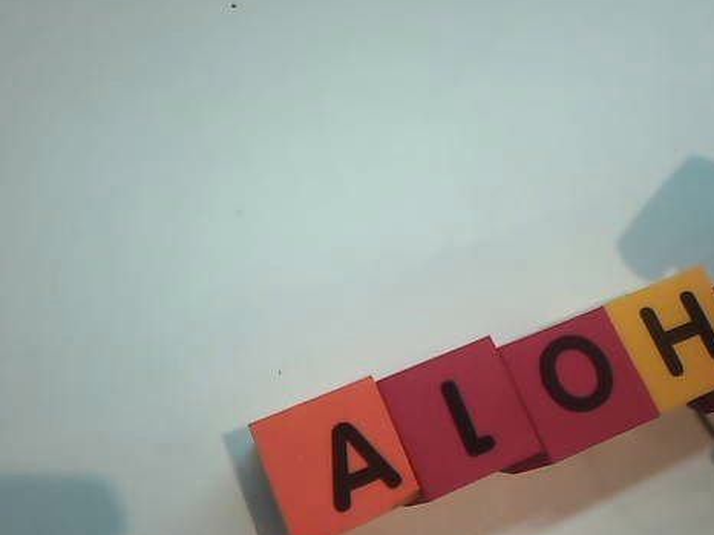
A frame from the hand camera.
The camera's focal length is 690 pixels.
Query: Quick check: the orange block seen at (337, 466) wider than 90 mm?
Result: no
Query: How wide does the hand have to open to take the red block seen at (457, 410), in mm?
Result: 50 mm
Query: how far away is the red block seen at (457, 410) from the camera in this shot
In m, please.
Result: 0.276 m
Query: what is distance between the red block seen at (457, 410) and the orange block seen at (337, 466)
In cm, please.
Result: 5.2 cm
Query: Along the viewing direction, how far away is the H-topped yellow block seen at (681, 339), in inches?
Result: 11.7 in
